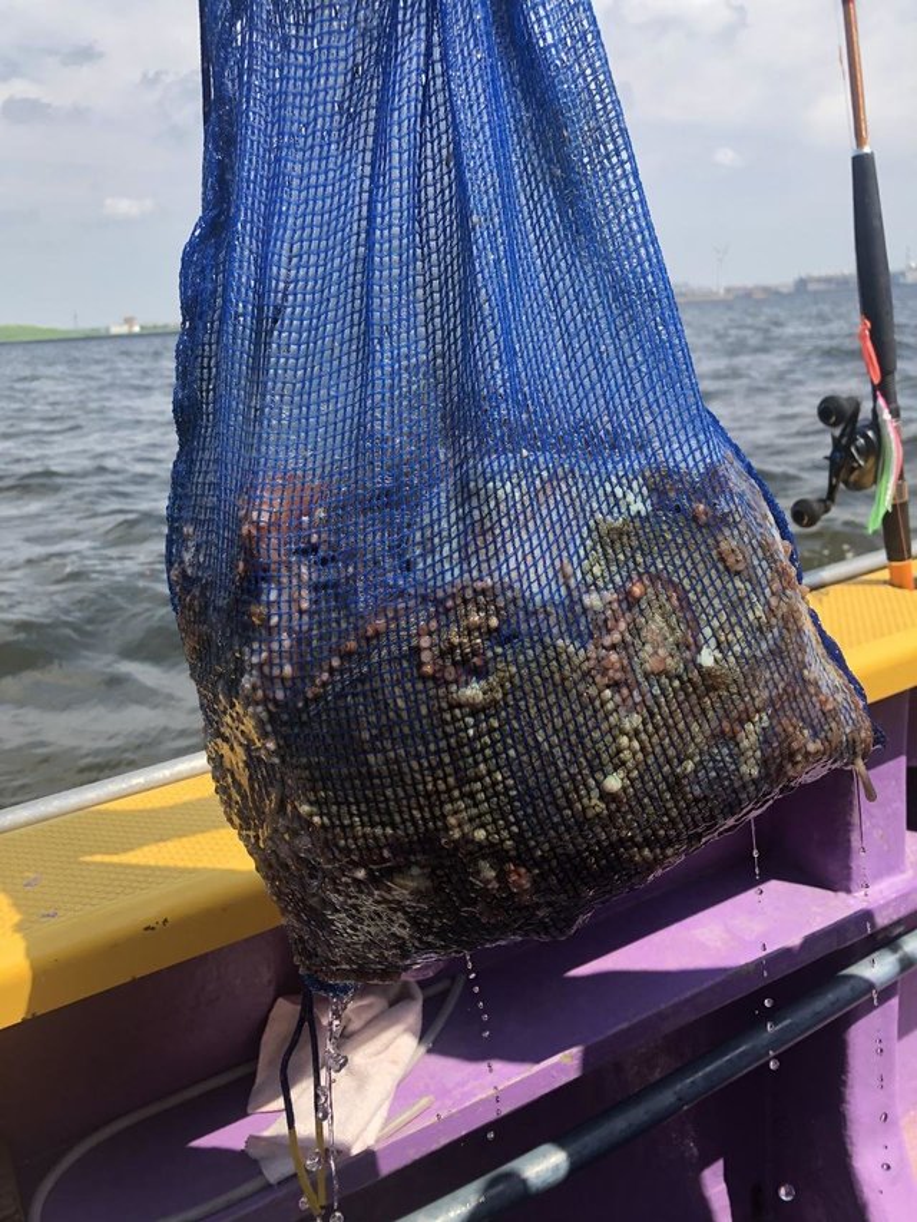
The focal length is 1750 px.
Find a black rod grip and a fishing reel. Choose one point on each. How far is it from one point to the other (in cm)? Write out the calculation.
Black rod grip: pixel (873, 262), depth ≈ 144.1 cm
Fishing reel: pixel (843, 457), depth ≈ 147.7 cm
Difference in the image plane ≈ 15.9 cm
Depth difference = 147.7 - 144.1 = 3.6 cm
Straight-line distance = √(difference in the image plane² + depth difference²) = √(15.9² + 3.6²) = 16.3 cm
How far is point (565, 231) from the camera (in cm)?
81.2
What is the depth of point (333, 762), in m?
0.78
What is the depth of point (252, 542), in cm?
79.1
